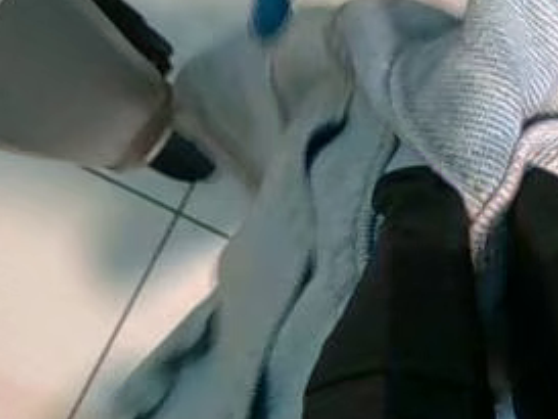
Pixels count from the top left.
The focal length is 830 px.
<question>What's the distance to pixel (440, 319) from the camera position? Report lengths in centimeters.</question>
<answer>Estimated at 6.8 centimeters.</answer>
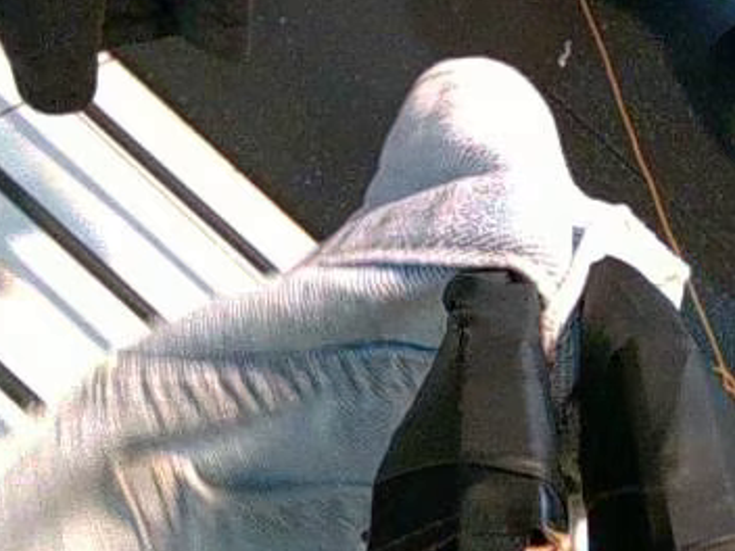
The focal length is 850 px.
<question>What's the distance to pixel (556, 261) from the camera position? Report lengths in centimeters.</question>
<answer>Estimated at 10.1 centimeters.</answer>
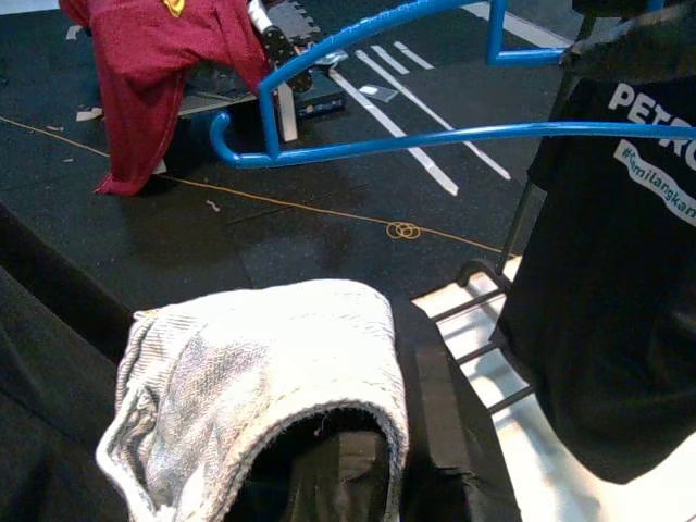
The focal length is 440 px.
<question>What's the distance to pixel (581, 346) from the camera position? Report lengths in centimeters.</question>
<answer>Estimated at 70.0 centimeters.</answer>
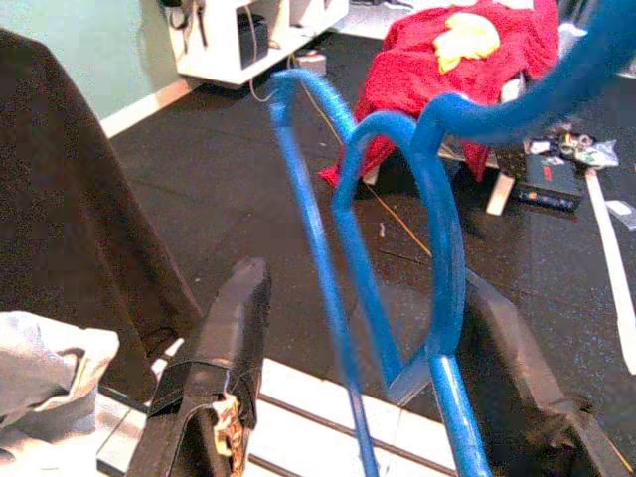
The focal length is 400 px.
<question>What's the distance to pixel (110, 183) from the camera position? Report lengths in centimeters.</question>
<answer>Estimated at 41.2 centimeters.</answer>
